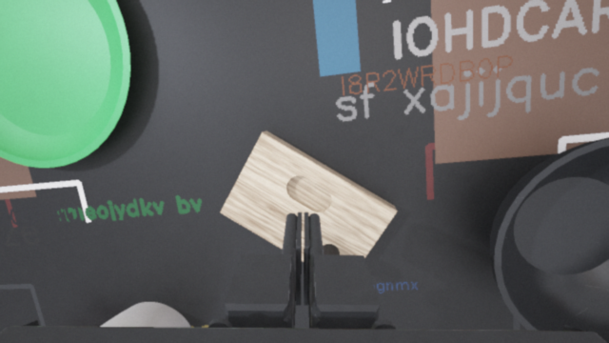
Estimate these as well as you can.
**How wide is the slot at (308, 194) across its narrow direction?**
15 mm

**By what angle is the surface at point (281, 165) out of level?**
0 deg

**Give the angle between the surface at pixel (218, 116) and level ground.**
0 deg

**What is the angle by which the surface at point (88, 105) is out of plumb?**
90 deg

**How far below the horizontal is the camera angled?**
77 deg

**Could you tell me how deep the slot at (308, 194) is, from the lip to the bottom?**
5 mm

